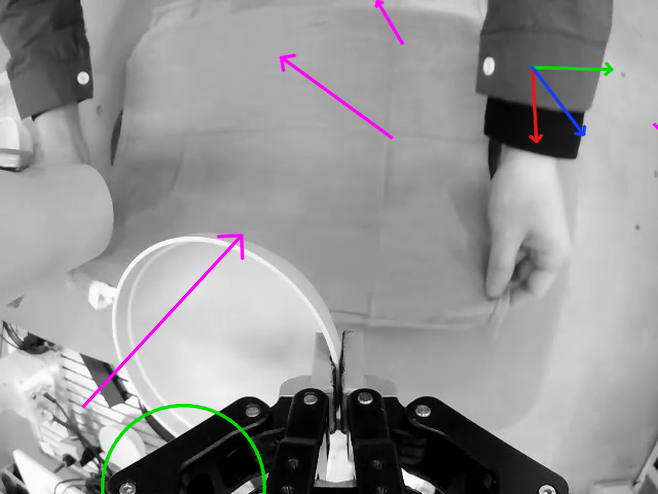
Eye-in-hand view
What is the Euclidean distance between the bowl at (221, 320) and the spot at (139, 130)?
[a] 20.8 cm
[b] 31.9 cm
b
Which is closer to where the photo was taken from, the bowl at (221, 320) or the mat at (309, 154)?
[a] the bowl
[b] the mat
a
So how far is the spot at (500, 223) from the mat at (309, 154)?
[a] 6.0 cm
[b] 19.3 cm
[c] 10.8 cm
b
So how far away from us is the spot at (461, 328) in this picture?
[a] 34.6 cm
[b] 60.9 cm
a
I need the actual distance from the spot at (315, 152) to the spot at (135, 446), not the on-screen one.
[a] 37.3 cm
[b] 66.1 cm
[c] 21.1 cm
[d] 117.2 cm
b
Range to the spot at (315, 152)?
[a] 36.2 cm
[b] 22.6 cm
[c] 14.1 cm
a
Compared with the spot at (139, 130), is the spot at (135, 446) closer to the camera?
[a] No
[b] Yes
a
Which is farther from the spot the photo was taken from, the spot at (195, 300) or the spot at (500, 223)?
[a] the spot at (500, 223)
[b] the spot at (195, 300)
a
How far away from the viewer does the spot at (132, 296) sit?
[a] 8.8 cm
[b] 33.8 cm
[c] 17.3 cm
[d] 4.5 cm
c
